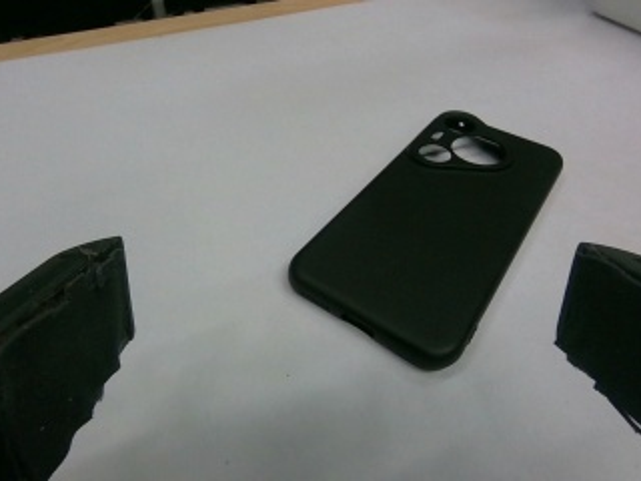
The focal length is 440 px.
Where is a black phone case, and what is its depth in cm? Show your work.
Position in the image: (425, 257)
Endpoints: (367, 185), (505, 270)
Apparent size = sqrt((505 - 367)^2 + (270 - 185)^2) = 162 px
Actual size: about 7.6 cm
Depth = focal length * actual size / apparent size = 440 * 7.6 / 162 = 20.6 cm
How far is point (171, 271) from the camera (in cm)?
19.5
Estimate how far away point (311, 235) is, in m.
0.211
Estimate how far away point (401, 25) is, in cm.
39.3
